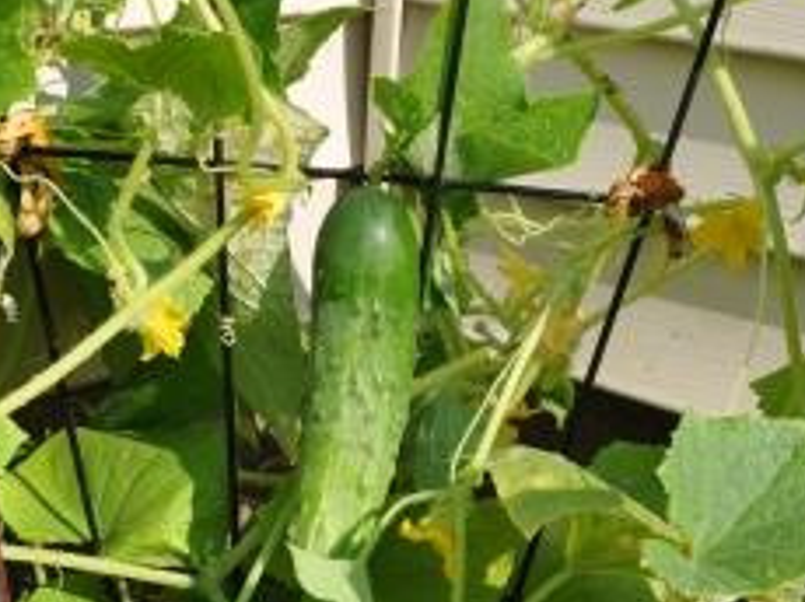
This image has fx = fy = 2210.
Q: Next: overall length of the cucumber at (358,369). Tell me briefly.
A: Approximately 16.2 cm.
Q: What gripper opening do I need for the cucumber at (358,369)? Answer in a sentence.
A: That'd be about 4.5 cm.
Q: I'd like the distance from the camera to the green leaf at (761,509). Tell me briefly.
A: 92.2 cm.
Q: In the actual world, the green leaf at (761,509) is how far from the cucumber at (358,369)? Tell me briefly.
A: 18.4 cm or so.
